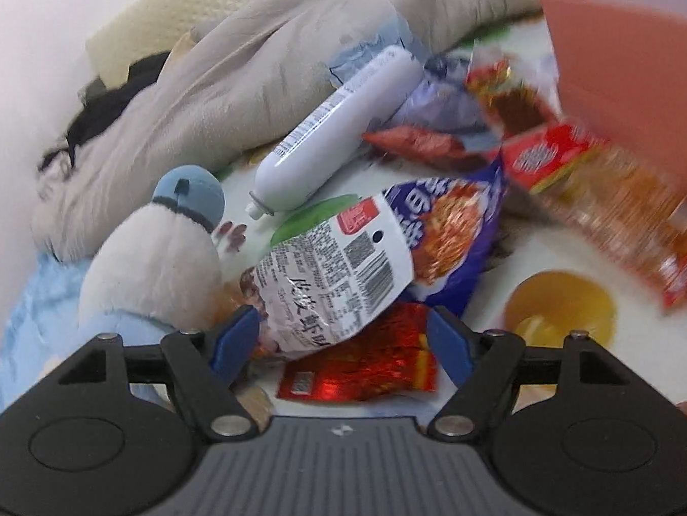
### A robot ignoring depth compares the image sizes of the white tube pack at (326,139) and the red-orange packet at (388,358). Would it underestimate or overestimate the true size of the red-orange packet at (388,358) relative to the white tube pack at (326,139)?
overestimate

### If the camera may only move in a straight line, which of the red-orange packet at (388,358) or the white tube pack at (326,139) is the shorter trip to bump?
the red-orange packet

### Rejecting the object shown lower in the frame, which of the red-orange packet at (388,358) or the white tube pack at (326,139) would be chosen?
the white tube pack

